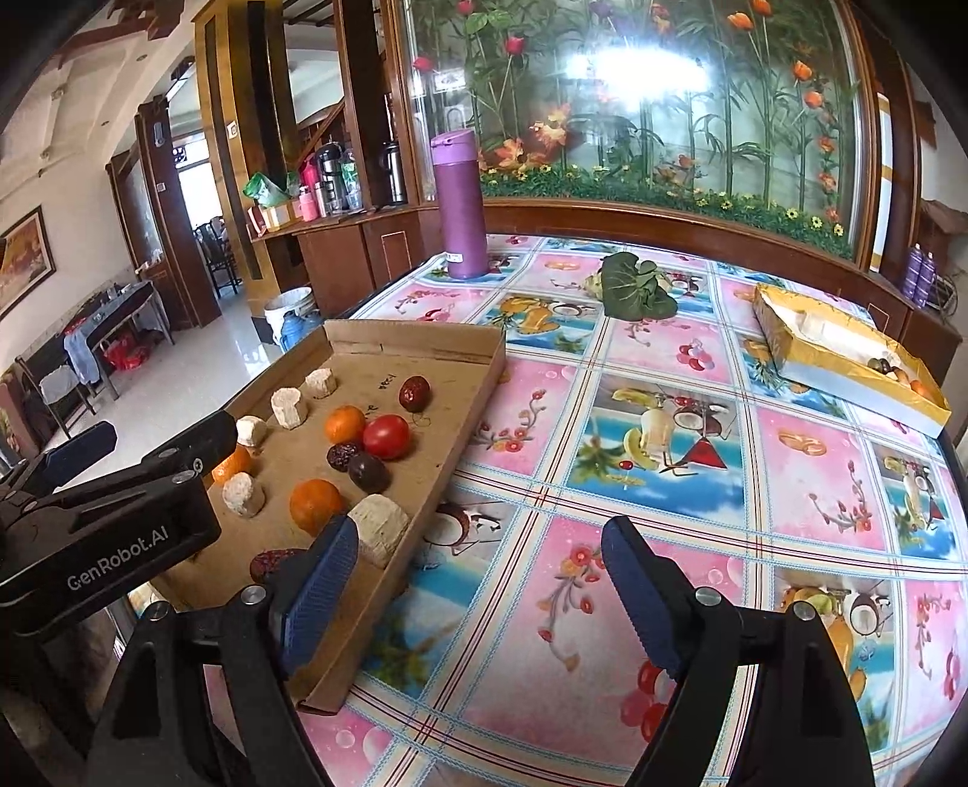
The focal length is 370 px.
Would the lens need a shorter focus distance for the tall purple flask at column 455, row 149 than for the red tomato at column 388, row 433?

No

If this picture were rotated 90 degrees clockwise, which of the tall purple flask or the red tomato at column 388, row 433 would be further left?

The red tomato

